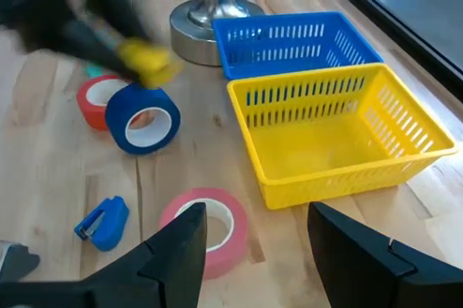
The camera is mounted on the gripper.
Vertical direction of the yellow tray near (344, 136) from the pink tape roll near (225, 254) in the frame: up
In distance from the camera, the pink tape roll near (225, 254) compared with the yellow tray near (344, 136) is closer.
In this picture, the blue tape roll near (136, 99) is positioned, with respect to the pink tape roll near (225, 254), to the left.
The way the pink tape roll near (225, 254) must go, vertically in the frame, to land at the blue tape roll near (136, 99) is up.
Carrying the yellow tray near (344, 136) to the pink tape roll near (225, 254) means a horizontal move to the left in the frame.
